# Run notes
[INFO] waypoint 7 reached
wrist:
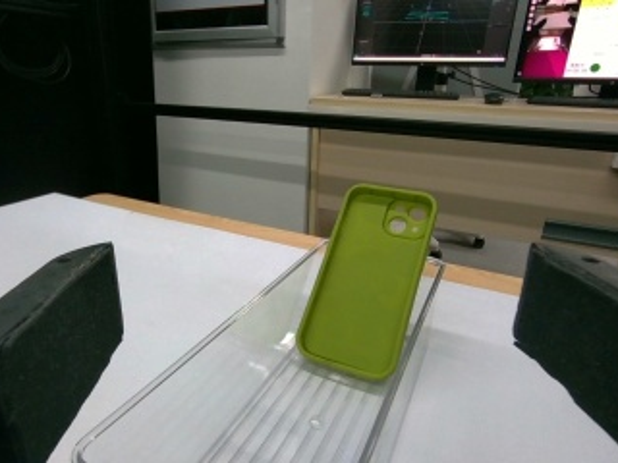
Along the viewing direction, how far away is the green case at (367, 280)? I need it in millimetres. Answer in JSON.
{"estimate_mm": 324}
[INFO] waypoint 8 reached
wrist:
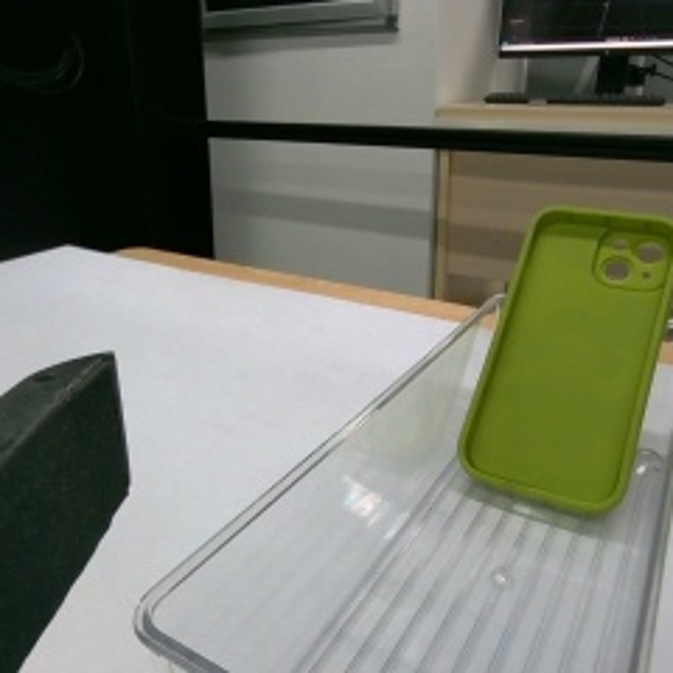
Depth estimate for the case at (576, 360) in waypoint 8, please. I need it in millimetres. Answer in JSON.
{"estimate_mm": 293}
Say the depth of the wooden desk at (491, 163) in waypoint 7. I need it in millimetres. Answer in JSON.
{"estimate_mm": 1314}
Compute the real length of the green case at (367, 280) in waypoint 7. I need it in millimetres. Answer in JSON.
{"estimate_mm": 153}
